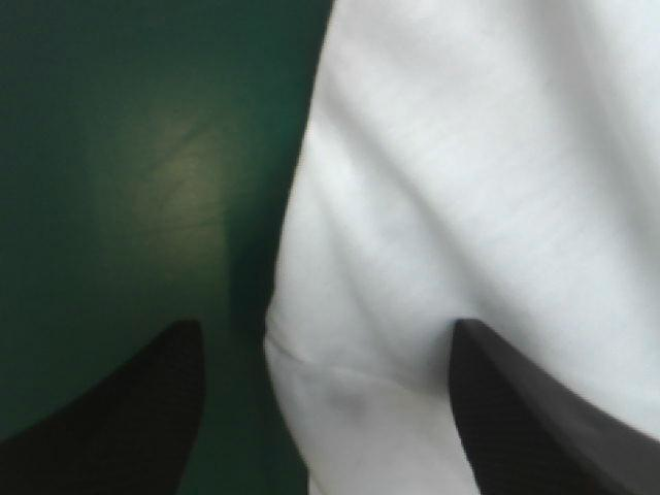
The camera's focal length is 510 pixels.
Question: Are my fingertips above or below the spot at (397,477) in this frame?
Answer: Above.

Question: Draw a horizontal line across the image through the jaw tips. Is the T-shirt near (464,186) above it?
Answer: Yes.

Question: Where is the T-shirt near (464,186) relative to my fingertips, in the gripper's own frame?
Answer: Right 2.9 cm / up 4.0 cm / forward 0.6 cm.

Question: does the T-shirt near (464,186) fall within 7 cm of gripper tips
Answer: Yes.

